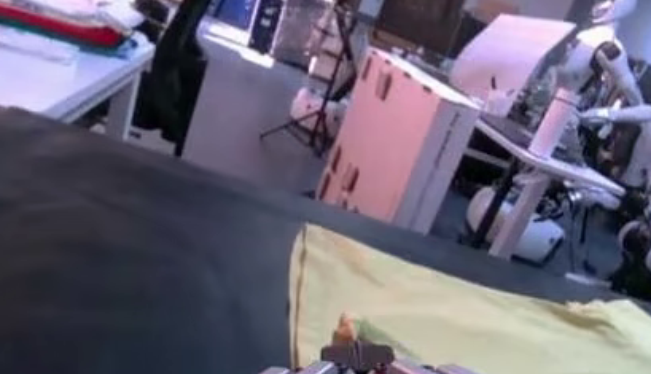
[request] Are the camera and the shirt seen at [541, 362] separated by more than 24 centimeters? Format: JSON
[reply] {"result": true}
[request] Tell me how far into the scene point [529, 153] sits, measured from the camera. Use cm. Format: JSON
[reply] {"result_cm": 149}
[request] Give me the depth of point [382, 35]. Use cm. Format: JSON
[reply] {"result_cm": 232}
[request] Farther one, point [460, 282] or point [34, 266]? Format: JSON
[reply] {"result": "point [460, 282]"}
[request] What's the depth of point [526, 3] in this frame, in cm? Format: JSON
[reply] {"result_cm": 773}
